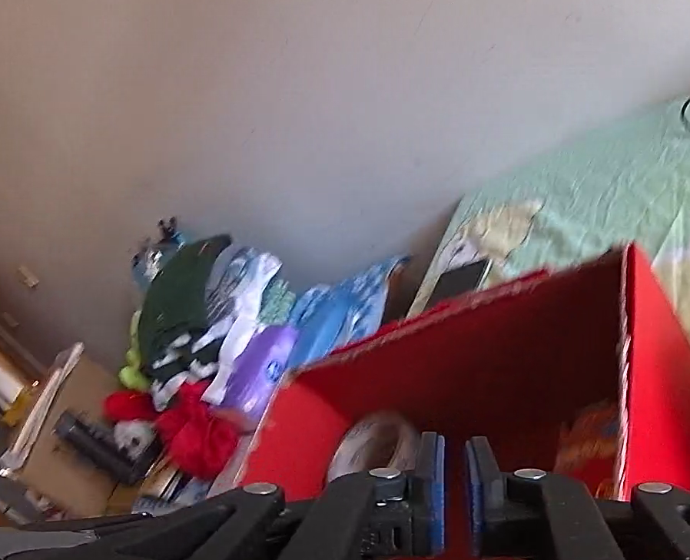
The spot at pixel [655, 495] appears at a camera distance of 7.5 cm.
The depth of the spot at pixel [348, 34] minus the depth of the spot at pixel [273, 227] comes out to -33.0 cm.
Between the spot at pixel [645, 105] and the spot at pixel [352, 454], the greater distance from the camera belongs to the spot at pixel [645, 105].
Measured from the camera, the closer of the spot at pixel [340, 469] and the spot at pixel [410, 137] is the spot at pixel [340, 469].
